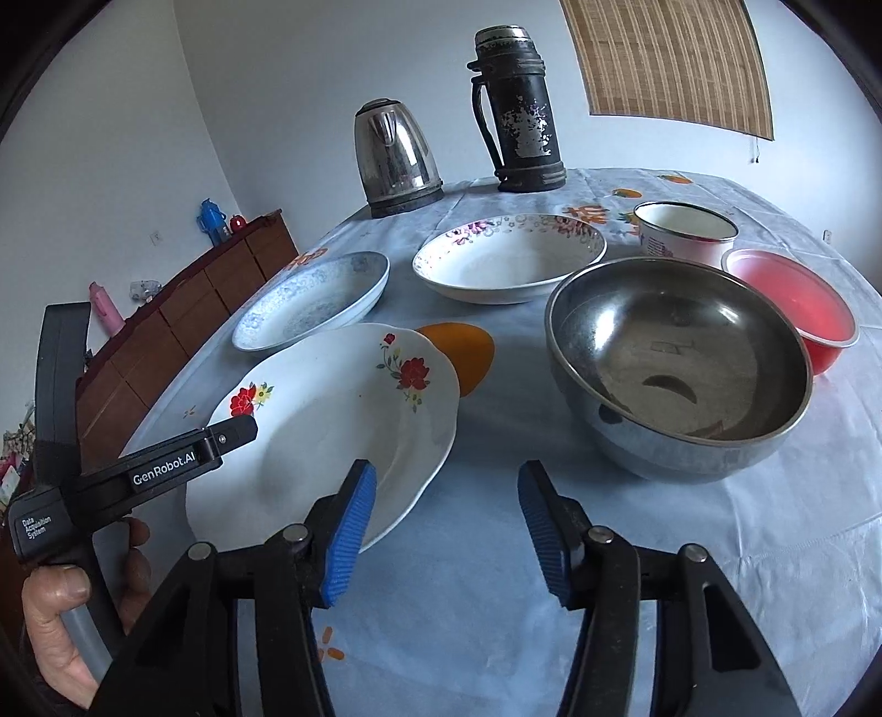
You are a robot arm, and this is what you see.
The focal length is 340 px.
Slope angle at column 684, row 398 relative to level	19°
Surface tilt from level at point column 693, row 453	89°
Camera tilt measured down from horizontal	37°
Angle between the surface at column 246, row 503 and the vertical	60°
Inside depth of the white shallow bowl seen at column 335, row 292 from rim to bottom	1.1 inches
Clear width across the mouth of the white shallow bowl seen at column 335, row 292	6.7 inches
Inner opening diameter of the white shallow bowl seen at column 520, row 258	6.7 inches
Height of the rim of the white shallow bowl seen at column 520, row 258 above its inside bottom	1.2 inches
